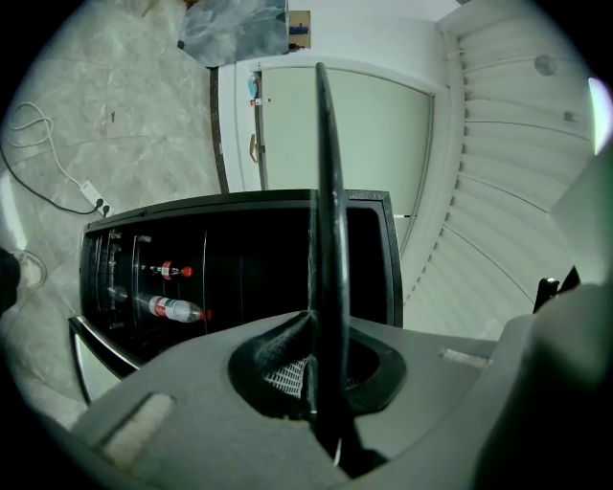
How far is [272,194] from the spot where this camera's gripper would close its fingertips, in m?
0.20

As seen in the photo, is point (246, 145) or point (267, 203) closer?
point (267, 203)

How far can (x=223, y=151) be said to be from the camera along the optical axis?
1.20m

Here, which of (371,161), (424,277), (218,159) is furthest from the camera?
(424,277)

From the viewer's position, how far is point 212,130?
3.508 feet

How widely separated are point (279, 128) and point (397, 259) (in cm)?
173.5

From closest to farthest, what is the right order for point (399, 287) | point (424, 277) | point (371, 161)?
1. point (399, 287)
2. point (371, 161)
3. point (424, 277)

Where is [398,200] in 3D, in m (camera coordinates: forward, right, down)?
(1.753, 1.252, -0.584)

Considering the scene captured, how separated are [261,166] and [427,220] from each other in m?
2.29

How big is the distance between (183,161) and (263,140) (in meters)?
0.88

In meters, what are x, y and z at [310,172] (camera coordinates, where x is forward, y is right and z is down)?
(1.582, 0.035, -0.818)

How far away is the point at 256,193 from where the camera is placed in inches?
9.30

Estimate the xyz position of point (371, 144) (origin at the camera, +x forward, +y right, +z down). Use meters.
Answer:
(1.397, 0.730, -1.143)

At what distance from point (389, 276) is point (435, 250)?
7.914 ft

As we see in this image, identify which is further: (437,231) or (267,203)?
(437,231)

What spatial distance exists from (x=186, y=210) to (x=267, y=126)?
63.42 inches

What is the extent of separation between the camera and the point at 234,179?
136.4 centimetres

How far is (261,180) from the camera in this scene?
161.8 cm

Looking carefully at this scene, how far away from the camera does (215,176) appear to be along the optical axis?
1287 mm

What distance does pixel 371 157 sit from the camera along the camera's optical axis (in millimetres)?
1479

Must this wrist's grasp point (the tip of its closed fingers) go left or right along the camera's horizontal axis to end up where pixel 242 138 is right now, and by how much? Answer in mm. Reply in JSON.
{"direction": "left", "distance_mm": 653}

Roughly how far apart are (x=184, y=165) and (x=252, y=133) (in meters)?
0.81

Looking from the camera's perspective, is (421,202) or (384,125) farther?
(421,202)

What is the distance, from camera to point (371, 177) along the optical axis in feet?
5.27

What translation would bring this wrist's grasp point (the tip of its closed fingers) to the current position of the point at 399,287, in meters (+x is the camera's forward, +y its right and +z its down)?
(0.099, 0.144, 0.020)

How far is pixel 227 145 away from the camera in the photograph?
3.836ft

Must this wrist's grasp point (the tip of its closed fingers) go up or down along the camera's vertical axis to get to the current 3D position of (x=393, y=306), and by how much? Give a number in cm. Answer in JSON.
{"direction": "down", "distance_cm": 5.1}
